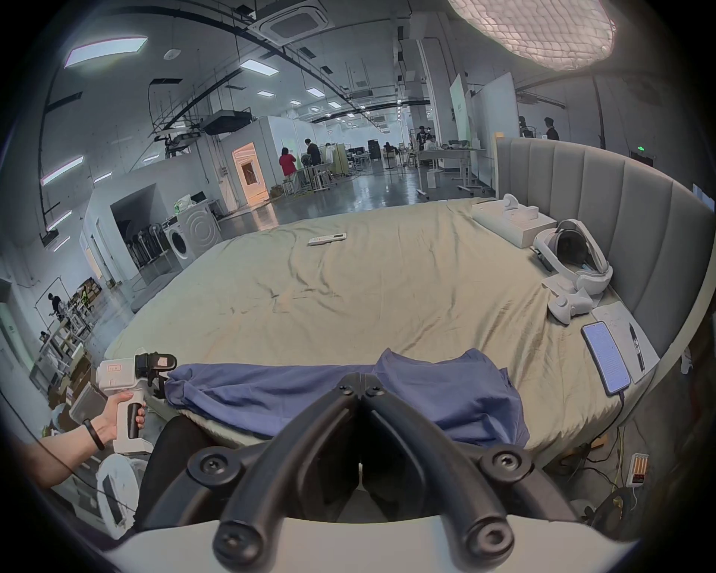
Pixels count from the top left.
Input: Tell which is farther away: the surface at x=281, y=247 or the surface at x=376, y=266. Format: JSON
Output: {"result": "surface at x=281, y=247"}
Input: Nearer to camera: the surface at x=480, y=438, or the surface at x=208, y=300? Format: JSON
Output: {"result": "surface at x=480, y=438"}
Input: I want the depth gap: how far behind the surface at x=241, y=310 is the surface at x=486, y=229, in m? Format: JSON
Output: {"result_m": 0.114}
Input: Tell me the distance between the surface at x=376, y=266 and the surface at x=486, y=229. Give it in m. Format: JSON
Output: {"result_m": 0.444}
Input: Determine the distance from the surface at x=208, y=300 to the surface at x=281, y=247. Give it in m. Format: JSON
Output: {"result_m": 0.393}
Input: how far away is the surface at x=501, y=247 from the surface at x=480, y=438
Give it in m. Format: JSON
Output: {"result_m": 0.565}
